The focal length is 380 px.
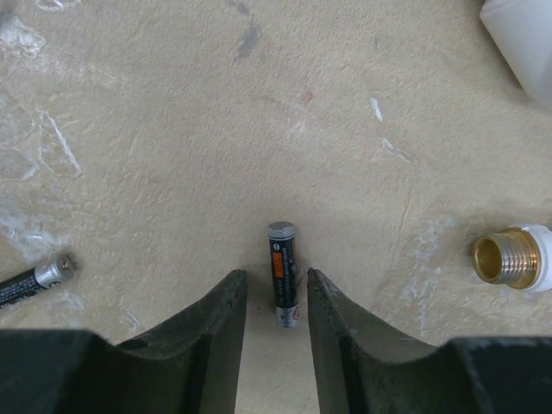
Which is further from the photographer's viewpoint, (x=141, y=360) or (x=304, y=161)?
(x=304, y=161)

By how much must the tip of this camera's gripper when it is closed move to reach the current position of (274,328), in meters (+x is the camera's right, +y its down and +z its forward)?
(0.000, 0.024, 0.011)

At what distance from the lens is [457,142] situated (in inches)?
5.84

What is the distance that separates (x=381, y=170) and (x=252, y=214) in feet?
0.18

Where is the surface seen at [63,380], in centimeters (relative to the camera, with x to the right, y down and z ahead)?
(-1.7, 1.4, 3.0)

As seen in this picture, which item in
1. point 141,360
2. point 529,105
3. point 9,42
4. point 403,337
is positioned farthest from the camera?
point 529,105

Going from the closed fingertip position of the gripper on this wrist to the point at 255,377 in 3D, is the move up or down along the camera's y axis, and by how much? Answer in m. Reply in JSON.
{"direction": "down", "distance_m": 0.047}

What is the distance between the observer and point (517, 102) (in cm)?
14.7

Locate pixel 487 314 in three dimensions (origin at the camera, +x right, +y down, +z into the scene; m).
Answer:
(0.098, 0.049, 0.170)

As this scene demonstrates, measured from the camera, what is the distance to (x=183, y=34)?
0.13 meters

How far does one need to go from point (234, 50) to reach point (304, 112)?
0.108ft

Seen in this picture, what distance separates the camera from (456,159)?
150mm

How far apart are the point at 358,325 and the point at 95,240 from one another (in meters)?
0.10

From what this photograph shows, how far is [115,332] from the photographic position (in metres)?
0.15

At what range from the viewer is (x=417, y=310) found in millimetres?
165

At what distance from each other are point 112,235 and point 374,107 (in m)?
0.11

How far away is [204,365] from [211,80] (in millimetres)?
100

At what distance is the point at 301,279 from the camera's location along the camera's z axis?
155mm

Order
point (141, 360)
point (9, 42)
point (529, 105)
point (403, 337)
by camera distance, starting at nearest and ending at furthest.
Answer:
point (141, 360) < point (403, 337) < point (9, 42) < point (529, 105)

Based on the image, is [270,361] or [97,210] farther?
[270,361]

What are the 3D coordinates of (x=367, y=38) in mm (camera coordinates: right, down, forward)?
(33, -61, 135)

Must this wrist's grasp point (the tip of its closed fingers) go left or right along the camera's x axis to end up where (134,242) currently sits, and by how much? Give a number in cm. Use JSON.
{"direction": "left", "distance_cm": 5.4}

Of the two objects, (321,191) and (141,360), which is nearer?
(141,360)

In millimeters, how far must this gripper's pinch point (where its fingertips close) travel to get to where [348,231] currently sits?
35

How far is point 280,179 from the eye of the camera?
5.67 inches

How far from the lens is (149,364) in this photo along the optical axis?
43mm

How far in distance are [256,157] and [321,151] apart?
2.5cm
